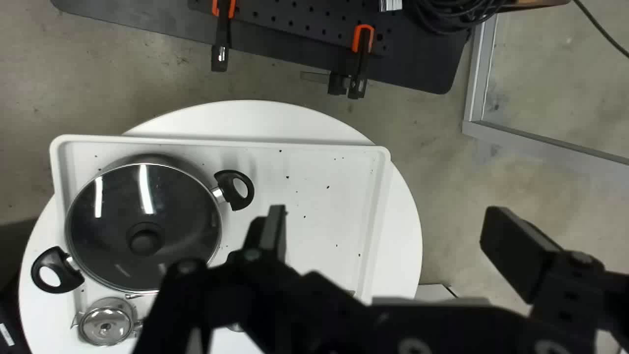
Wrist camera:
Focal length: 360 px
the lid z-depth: 64.5 cm
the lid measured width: 24.8 cm
